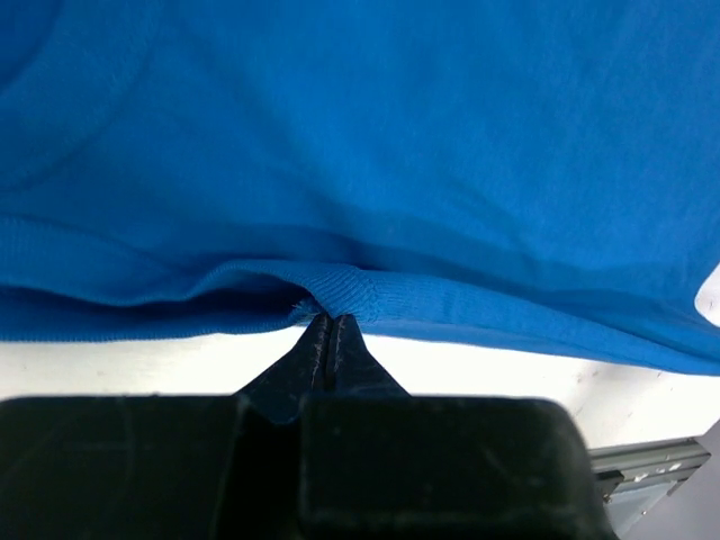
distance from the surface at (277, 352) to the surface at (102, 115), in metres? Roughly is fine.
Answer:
About 0.13 m.
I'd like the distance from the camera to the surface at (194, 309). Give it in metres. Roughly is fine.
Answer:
Approximately 0.19 m.
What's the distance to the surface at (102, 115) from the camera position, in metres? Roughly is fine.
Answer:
About 0.14 m.
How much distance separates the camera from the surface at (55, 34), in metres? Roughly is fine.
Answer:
Around 0.13 m.
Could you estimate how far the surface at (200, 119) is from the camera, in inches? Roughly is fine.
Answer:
6 in from the camera.
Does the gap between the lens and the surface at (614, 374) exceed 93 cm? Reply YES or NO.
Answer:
NO
